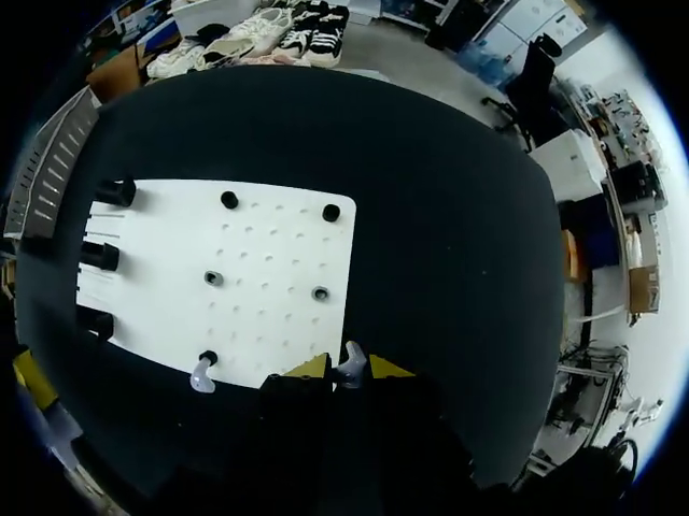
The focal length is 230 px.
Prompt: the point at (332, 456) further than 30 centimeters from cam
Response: No

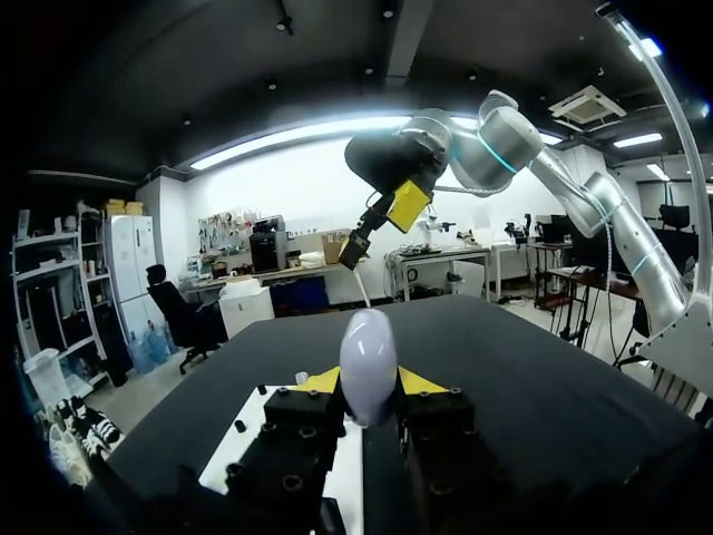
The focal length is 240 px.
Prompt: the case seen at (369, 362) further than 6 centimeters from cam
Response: Yes

